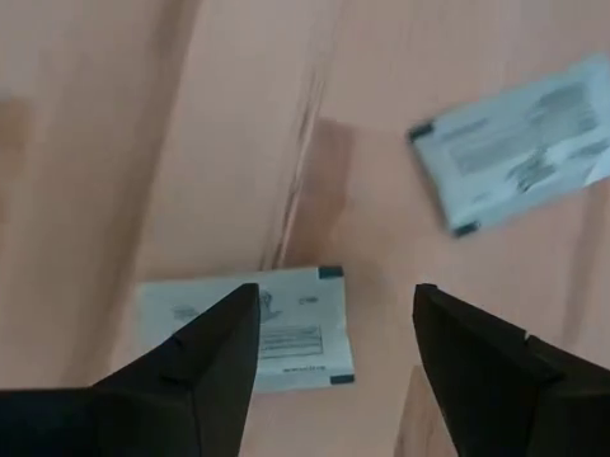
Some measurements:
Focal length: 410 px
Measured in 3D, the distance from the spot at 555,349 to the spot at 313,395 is 6.4 centimeters.
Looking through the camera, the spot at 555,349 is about 7.0 centimeters away.
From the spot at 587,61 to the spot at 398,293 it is 8.6 centimeters.
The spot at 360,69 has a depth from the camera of 12.0 centimeters.
